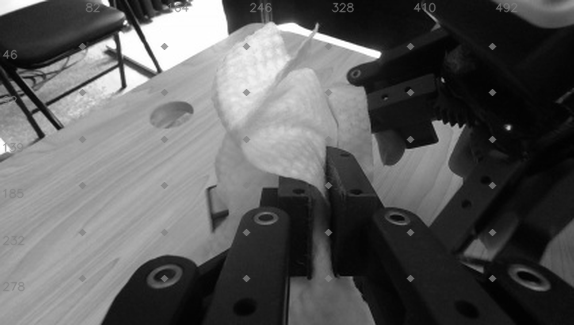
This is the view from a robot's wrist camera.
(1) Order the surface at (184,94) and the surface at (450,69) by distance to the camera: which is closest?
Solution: surface at (450,69)
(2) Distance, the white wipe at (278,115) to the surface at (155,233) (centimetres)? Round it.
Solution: 19
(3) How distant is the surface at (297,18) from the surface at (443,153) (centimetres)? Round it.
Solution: 121
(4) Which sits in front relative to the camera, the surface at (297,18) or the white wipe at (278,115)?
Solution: white wipe at (278,115)
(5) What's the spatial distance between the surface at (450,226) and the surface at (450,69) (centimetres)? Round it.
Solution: 6
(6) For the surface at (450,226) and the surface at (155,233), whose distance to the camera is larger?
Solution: surface at (155,233)
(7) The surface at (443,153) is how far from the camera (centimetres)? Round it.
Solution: 29
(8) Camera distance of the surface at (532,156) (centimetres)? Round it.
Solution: 9
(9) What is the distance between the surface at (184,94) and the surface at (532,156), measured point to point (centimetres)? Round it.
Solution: 35
